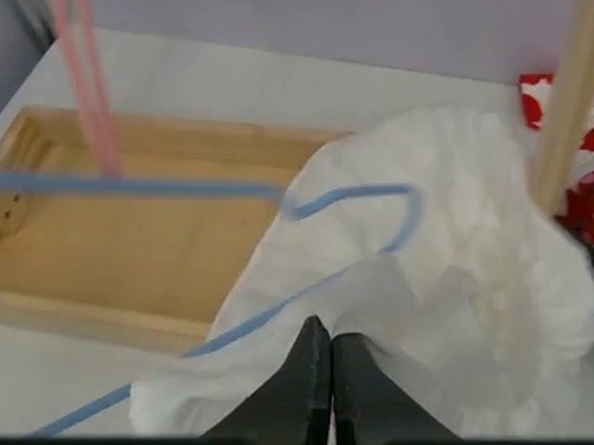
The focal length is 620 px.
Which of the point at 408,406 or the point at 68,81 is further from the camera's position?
the point at 68,81

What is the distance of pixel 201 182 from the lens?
65.9cm

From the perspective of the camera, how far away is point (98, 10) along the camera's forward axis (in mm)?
820

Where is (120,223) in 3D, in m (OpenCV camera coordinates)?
(-0.183, 0.001, 0.660)

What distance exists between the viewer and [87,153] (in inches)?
28.40

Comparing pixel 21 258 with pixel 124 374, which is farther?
pixel 21 258

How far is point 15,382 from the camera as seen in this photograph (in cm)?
58.2

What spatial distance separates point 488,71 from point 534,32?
0.243 ft

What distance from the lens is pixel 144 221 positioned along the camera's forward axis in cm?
65.5

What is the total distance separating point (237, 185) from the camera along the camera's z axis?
0.651 m

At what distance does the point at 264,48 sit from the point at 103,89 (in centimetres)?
20.0

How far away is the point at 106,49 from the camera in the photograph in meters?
0.825

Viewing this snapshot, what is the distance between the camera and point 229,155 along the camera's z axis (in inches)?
26.64

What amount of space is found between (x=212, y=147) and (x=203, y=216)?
79 millimetres

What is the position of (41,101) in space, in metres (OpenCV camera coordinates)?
(-0.313, -0.148, 0.790)

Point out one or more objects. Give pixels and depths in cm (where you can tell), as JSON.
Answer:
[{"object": "wooden base tray", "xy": [111, 239], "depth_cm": 65.0}, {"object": "skirt", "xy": [458, 286]}]

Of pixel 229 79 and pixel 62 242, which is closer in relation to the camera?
pixel 62 242

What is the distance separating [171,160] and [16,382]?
27.5 cm
